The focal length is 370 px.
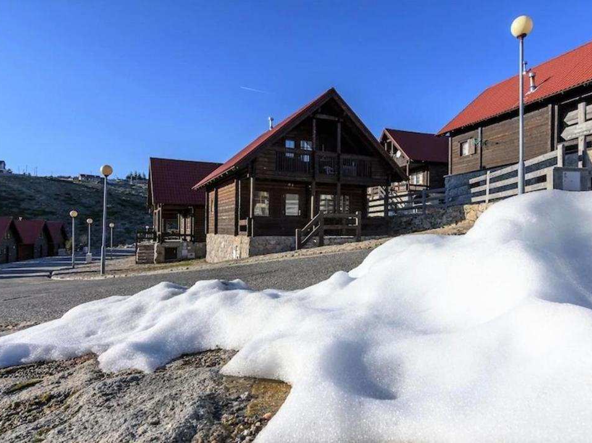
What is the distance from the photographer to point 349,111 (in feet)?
52.7

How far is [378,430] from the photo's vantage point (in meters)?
1.53

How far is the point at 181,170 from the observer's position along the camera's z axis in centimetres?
2713

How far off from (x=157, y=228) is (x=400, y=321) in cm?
2821

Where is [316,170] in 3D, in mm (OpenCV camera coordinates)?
(949, -2232, 16057)

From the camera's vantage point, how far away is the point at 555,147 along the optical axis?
47.8ft

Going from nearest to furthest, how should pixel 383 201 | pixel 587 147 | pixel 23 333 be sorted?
pixel 23 333 < pixel 587 147 < pixel 383 201

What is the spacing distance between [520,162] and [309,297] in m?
6.80

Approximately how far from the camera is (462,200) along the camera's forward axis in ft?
51.4

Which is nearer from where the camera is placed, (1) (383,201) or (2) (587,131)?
(2) (587,131)

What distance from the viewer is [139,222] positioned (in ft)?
246

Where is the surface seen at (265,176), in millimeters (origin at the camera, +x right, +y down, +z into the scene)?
(-1213, -1872, 15495)

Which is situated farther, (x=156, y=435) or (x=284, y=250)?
(x=284, y=250)

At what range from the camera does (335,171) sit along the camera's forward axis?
16.4 metres

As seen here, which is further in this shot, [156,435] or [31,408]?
[31,408]

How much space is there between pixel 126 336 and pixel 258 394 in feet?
6.23

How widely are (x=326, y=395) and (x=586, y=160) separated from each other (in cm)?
1516

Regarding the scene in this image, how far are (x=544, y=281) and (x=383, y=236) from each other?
13819mm

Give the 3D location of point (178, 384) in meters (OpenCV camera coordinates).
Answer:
(-0.71, 1.00, 2.33)

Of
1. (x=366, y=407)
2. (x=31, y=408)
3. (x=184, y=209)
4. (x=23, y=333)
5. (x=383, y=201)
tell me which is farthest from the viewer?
(x=184, y=209)

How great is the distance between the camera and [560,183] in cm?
1049

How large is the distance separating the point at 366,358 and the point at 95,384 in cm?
173

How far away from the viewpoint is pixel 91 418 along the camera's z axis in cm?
202
